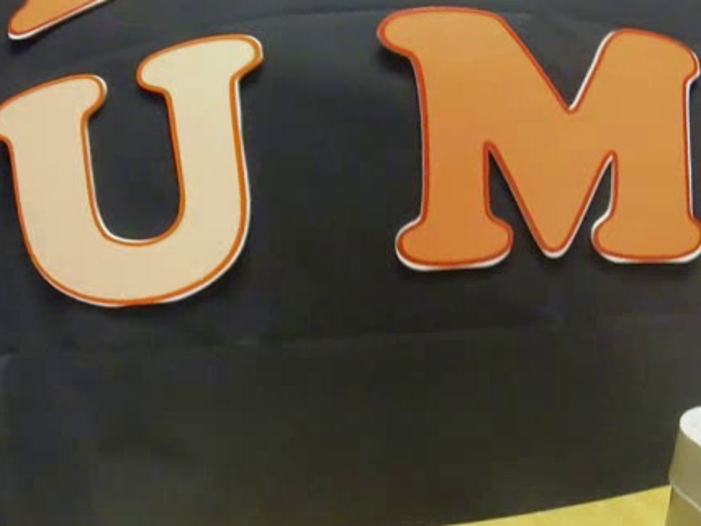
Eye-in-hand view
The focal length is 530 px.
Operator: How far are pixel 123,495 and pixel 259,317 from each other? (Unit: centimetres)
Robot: 31.6 cm
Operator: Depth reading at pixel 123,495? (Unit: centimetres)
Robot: 53.7 cm
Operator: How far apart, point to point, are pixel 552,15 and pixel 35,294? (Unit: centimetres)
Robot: 63.9 cm
